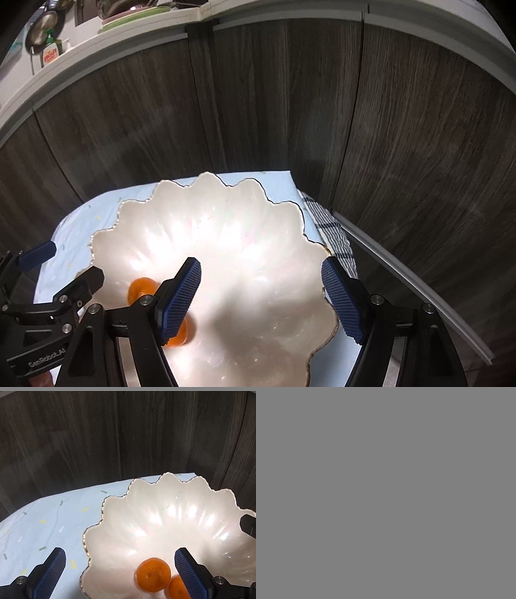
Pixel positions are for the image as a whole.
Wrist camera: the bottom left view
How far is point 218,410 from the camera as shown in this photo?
26.4 cm

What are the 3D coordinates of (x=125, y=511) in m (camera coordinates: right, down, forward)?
(-0.004, 0.027, 0.240)

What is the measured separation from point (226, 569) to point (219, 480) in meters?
0.252

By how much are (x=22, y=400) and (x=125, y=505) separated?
333mm

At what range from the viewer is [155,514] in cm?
26.8

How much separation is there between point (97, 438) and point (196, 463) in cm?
31.7

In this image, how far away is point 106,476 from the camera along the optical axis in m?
0.595

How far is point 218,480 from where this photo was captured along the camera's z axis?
36.7cm

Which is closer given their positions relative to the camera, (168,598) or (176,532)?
(168,598)

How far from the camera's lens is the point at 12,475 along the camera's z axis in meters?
0.299

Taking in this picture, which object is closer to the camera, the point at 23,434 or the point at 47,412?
the point at 23,434

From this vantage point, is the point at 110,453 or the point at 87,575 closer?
the point at 87,575

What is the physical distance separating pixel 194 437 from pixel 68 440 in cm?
34.5

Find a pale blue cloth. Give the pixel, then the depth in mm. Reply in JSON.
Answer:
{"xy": [36, 527], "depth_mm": 264}

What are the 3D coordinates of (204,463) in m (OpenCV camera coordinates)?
(0.209, -0.089, 0.374)

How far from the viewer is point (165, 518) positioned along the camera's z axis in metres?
0.270

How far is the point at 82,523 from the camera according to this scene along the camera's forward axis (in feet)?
0.910

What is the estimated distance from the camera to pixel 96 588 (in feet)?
0.478
